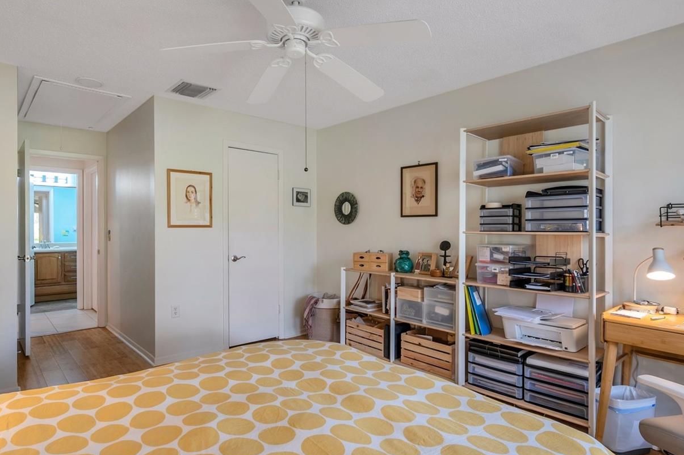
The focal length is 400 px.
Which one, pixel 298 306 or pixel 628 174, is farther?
pixel 298 306

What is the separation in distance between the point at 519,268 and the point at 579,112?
3.44ft

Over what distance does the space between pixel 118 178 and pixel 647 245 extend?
4585 mm

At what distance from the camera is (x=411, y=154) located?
3784 mm

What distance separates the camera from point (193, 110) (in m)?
3.62

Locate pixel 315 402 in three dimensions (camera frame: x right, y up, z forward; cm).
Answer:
(-10, -63, 143)

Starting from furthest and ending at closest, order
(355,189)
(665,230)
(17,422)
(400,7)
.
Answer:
(355,189), (665,230), (400,7), (17,422)

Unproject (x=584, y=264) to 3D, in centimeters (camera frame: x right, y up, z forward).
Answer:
(156, -24, 277)

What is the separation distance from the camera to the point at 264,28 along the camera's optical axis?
2.29 meters

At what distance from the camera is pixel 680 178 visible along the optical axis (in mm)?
2517

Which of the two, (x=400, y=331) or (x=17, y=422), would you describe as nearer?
(x=17, y=422)

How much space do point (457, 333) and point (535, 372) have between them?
547 mm

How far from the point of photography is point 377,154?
13.4 ft

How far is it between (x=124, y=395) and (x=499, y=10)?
255cm

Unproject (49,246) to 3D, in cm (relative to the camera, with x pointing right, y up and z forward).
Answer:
(-547, -36, 697)

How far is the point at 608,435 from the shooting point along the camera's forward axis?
239 cm

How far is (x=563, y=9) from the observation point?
89.4 inches

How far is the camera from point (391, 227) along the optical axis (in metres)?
3.94

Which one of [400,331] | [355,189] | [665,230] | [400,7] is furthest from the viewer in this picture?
[355,189]

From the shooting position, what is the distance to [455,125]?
11.4ft

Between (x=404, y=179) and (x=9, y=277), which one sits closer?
(x=9, y=277)

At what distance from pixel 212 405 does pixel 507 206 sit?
2438 mm

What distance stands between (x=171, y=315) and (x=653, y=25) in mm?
3948
